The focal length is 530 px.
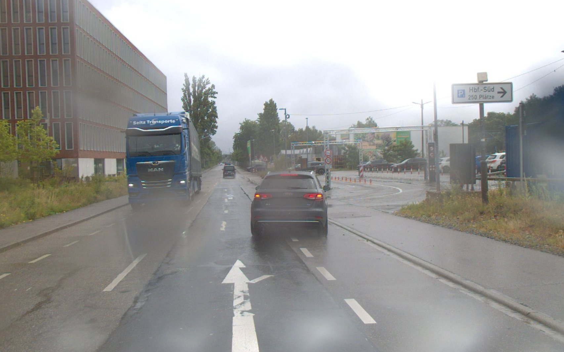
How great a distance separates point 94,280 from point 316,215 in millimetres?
4987

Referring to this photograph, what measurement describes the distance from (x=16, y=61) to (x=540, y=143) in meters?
58.0

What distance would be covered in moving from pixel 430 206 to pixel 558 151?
3.97 metres

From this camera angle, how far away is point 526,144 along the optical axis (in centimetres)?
1688

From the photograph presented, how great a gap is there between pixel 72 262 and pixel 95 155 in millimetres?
60443

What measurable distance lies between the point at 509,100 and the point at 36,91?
2231 inches

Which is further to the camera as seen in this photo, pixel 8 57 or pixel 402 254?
pixel 8 57

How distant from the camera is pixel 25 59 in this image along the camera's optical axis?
59.3 m

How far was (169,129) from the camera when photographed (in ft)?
73.6

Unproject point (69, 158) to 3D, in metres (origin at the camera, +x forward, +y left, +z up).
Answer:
(59.70, 23.90, 1.81)

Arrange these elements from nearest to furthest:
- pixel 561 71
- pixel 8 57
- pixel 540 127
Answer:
pixel 561 71 → pixel 540 127 → pixel 8 57

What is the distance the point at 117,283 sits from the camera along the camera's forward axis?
7246 mm

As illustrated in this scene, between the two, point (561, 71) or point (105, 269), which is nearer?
point (105, 269)

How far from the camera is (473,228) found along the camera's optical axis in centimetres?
1174

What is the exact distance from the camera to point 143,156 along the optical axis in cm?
2221

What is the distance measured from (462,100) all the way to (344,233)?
479 centimetres

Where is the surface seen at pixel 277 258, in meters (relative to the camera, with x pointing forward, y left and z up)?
(11.26, 0.10, -1.66)

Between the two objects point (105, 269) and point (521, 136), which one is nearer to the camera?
point (105, 269)

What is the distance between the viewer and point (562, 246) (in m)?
8.65

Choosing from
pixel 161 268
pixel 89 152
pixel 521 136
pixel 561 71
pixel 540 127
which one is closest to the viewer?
pixel 161 268

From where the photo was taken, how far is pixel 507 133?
18044 mm

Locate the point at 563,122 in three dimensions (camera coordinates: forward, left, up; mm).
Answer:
(15761, -8235, 1480)

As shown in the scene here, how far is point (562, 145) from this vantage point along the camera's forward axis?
15.8 metres
